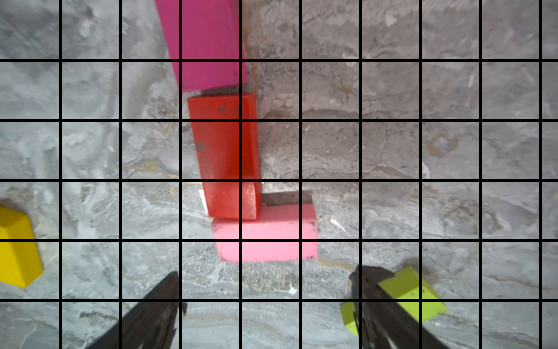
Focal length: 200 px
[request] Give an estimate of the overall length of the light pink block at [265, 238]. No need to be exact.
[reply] 2 inches
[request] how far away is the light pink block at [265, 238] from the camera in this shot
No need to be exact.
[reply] 4 inches
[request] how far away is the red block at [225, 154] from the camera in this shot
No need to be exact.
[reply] 4 inches
